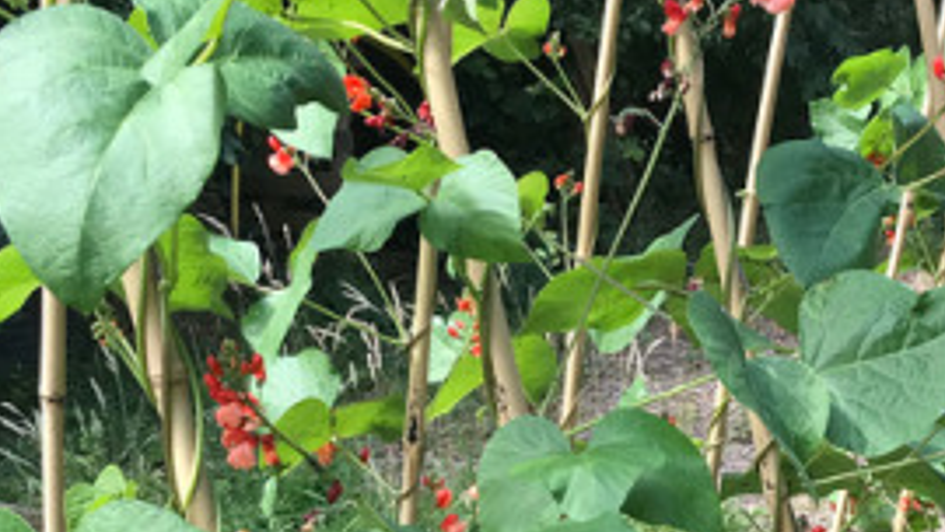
If you stretched a string from the point at x=656, y=460 straight to the green leaf located at x=89, y=145, how long would it be in meters?
About 0.33 m
Calculate the distance from the point at x=939, y=355 to the point at x=841, y=372. Give it in meters.
About 0.05 m
Tell me which of the green leaf located at x=89, y=145 and the point at x=656, y=460 sits nearer to the lens.
The green leaf located at x=89, y=145
Depth to the point at x=939, y=355, please. Give it in meters.
About 1.27 m
Could you check if the point at x=530, y=488 is closer to the camera than 2.6 m?
Yes
Camera distance of the point at x=841, y=372 in meters?
About 1.28 m
